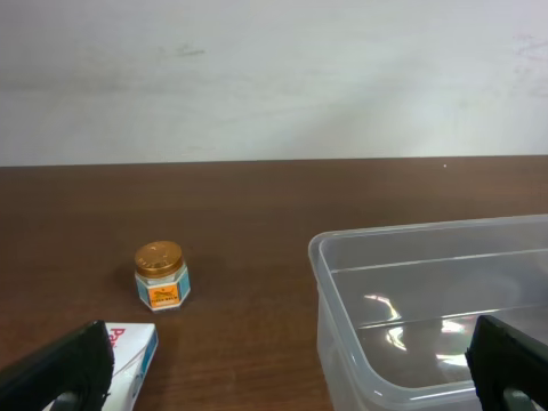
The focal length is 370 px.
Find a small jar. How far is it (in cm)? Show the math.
Position in the image: (162, 273)
Endpoints: (157, 242), (166, 308)
Size in pixels = √((166 − 157)² + (308 − 242)²) = 67 px
Physical size ≈ 5.7 cm
Distance = focal length × physical size ÷ size in pixels = 370 × 5.7 ÷ 67 = 31.5 cm
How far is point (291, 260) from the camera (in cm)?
39.4
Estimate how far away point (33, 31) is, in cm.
48.9
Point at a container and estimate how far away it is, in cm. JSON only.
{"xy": [411, 279], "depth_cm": 29.6}
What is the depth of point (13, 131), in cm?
54.4
